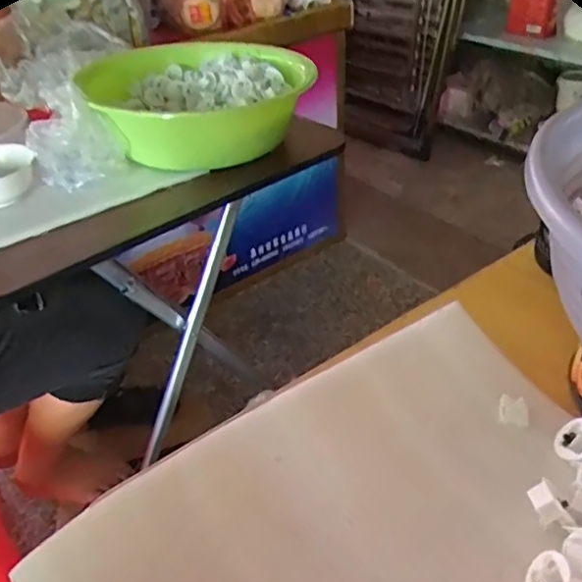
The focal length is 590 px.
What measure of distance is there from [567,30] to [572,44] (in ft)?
0.178

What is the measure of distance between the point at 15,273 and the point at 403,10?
7.278ft

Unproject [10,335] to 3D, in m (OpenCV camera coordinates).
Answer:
(-0.382, 0.060, 0.802)

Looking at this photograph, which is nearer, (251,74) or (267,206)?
(251,74)

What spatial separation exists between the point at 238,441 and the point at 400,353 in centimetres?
13.6

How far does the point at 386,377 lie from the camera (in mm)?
427

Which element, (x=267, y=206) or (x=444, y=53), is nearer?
(x=267, y=206)

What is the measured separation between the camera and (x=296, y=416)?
40.6cm

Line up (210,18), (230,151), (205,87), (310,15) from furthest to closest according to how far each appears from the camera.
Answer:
(310,15) → (210,18) → (205,87) → (230,151)

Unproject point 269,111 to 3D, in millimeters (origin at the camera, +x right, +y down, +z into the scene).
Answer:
(-30, -248, 812)

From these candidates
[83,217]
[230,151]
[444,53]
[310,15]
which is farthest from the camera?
[444,53]

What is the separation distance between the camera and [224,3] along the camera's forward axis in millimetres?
1333

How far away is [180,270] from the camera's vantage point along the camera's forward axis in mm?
1521

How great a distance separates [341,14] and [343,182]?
1.533ft

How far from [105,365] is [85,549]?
0.555 m

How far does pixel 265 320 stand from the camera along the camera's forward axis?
166.7cm

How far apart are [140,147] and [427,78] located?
1.700 metres

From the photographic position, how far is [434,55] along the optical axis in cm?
215.2

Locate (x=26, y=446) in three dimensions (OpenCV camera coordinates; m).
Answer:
(-0.442, 0.260, 0.986)

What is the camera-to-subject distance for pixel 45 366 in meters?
0.824

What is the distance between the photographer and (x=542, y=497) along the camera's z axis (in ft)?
1.181

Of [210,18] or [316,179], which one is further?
[316,179]

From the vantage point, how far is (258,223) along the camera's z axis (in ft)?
5.277
